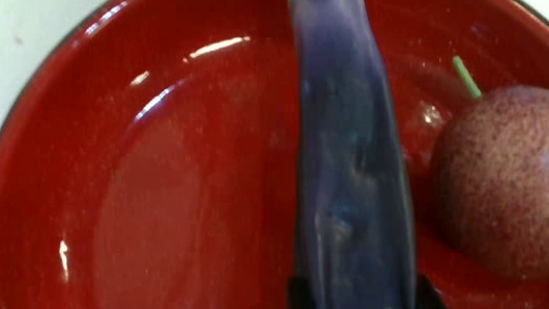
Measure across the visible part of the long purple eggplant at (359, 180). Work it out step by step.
Real size ≈ 3.0 cm
Edge pixels: (297, 184), (406, 177)
Size in pixels = √((406 − 297)² + (184 − 177)²) = 109 px
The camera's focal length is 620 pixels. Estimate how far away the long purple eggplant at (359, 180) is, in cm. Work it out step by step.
Distance = focal length × real size / size in pixels = 620 × 3.0 / 109 = 17.1 cm
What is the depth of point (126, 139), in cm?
26.7
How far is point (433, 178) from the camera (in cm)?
22.5
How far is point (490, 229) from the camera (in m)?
0.206
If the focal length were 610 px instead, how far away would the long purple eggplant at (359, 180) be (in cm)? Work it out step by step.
Distance = focal length × real size / size in pixels = 610 × 3.0 / 109 = 16.8 cm
